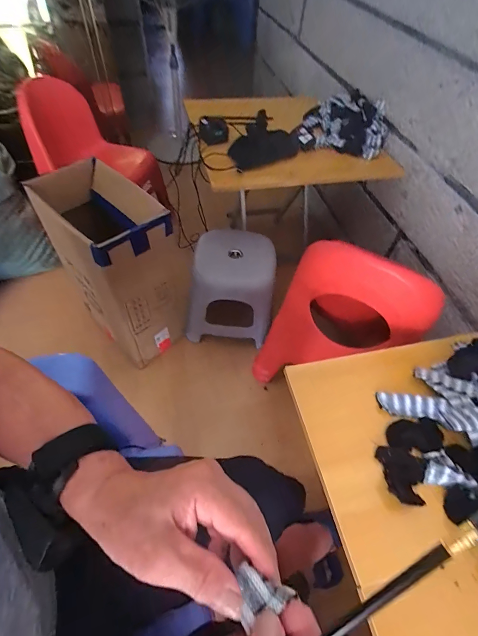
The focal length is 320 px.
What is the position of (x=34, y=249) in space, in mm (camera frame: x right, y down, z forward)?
(-877, -295, 1368)

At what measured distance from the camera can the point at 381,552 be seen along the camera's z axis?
1.314 feet

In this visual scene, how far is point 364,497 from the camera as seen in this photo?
43.8 centimetres

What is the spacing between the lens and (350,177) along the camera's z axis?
3.310 ft

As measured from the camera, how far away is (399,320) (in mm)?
636

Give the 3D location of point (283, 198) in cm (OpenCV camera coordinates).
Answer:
(20.3, -55.0, 146.4)

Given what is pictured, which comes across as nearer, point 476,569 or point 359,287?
point 476,569

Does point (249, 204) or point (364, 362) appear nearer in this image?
point (364, 362)

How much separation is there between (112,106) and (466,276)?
189.5 cm

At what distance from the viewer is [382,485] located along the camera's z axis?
446 mm

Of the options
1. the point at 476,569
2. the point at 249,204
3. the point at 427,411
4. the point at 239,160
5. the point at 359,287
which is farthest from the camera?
the point at 249,204

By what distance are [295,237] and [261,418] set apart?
989 mm

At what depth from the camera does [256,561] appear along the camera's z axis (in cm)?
20.6

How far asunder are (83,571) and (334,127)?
4.366ft

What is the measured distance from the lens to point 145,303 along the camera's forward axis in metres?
0.911

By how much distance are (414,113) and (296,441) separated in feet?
3.477

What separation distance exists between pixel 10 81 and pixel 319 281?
236.8 centimetres

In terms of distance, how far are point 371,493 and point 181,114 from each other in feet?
7.195

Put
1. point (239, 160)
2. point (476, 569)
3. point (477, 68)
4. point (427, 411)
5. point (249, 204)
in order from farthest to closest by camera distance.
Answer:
1. point (249, 204)
2. point (239, 160)
3. point (477, 68)
4. point (427, 411)
5. point (476, 569)

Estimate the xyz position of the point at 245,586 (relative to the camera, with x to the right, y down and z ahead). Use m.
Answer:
(0.004, 0.170, 0.202)

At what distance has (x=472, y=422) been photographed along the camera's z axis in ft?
1.503

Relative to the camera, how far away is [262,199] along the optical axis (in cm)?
147.0

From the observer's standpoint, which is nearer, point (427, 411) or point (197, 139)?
point (427, 411)
